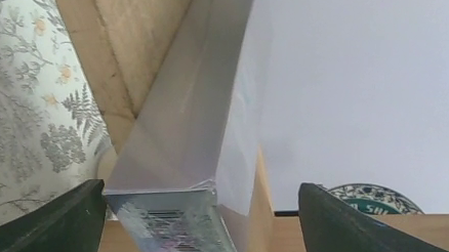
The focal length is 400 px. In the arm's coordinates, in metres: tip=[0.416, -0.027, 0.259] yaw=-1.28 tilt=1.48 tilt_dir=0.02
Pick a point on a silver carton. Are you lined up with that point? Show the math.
Silver carton: at (178, 190)
Going straight down, the gripper lands at: (200, 190)
Offset right in the image ~ -0.030 m
Offset up in the image ~ -0.009 m
Image right, in the arm's axes = (cos(yaw), sin(yaw)) = (cos(-1.28), sin(-1.28)) = (0.287, -0.958)
Image up, in the arm's axes = (-sin(yaw), cos(yaw)) = (0.958, 0.287)
Move = offset right * image right + offset up * image up = -0.030 * (0.287, -0.958) + (-0.009) * (0.958, 0.287) = (-0.017, 0.026) m
Goal = tip + move = (0.416, -0.027) + (-0.017, 0.026) = (0.399, -0.001) m
Length of the move = sqrt((-0.017)**2 + 0.026**2) = 0.031 m
Lined up (within 0.02 m)? 0.031 >= 0.02, so no
